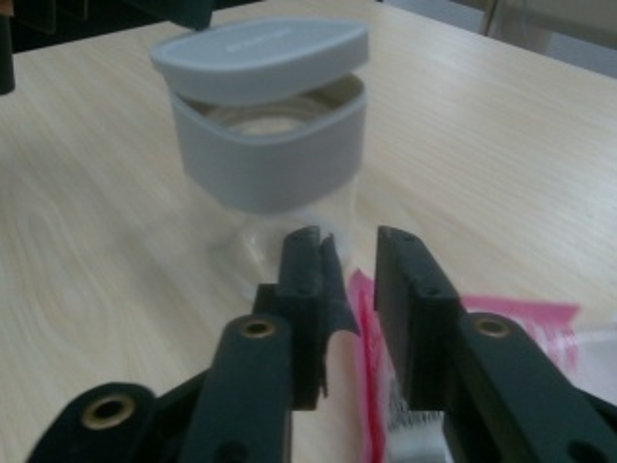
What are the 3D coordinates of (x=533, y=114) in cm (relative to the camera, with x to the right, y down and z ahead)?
(20.4, -10.6, 37.8)

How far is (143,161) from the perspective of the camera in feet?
1.027

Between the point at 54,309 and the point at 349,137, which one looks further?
the point at 54,309

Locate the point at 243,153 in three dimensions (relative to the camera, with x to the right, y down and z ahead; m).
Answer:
(-0.023, -0.028, 0.152)

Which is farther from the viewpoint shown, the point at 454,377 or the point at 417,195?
the point at 417,195

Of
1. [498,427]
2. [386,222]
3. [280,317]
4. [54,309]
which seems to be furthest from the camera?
[386,222]

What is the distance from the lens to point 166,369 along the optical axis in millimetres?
193

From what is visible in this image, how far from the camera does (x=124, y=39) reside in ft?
1.596

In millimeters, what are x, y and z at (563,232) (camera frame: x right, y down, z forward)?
(164, 1, 267)

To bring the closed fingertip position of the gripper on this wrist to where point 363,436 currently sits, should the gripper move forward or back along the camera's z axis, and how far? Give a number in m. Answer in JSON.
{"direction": "forward", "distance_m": 0.059}

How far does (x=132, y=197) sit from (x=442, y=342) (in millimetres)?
257

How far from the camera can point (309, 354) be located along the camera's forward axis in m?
0.072

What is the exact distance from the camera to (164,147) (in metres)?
0.326

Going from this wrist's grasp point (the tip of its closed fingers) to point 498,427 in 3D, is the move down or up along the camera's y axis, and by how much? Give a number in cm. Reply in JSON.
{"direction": "down", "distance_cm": 1.8}

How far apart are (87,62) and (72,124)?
12.9cm

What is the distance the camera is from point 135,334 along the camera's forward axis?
0.206 meters

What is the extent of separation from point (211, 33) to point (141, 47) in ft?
1.102

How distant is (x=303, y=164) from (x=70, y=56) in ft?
1.364

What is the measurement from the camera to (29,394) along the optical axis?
0.602 feet

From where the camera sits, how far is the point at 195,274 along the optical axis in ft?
0.770

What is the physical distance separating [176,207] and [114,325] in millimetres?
92

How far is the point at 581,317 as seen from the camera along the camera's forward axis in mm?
219

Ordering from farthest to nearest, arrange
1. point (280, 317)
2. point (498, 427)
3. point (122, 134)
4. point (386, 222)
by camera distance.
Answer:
point (122, 134) → point (386, 222) → point (280, 317) → point (498, 427)

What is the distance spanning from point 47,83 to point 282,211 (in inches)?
14.14

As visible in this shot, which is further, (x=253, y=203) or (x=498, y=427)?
(x=253, y=203)

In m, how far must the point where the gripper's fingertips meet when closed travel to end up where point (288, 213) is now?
0.069

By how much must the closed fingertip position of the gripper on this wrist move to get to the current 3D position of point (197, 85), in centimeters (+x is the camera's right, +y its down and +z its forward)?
(-5.0, -6.1, 4.4)
